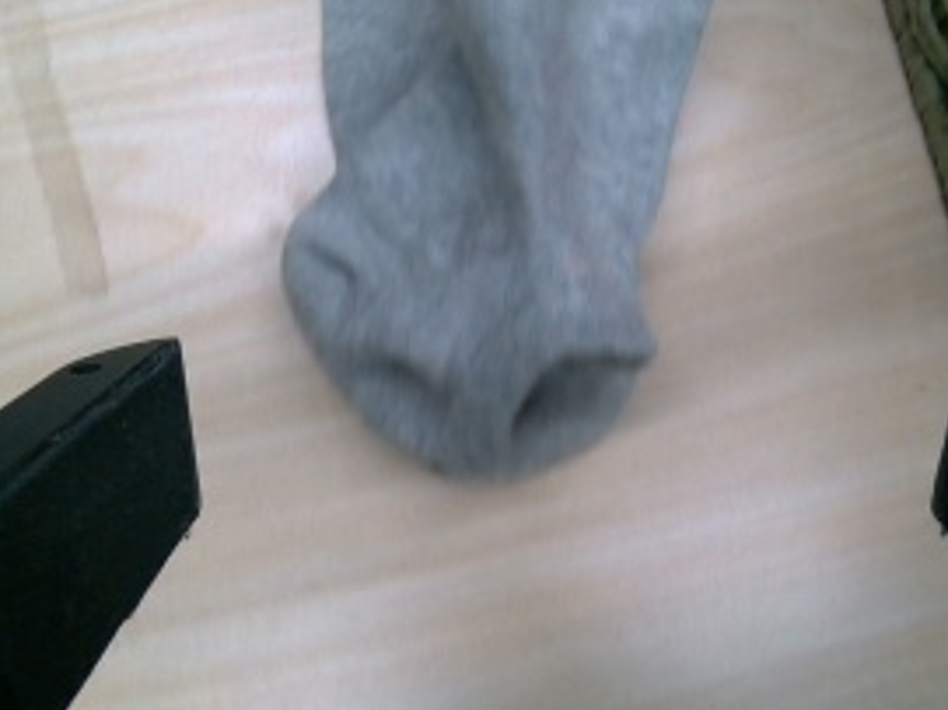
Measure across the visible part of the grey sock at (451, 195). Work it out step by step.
Real size ≈ 7.5 cm
Opposite edges: (332, 180), (651, 221)
Apparent size = sqrt((651 - 332)^2 + (221 - 180)^2) = 322 px
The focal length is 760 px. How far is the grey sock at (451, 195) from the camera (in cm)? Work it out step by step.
Distance = focal length * real size / apparent size = 760 * 7.5 / 322 = 17.7 cm
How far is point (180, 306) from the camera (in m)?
0.174
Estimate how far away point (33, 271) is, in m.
0.173
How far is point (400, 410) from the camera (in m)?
0.171
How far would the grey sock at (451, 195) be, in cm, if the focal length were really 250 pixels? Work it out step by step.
Distance = focal length * real size / apparent size = 250 * 7.5 / 322 = 5.8 cm
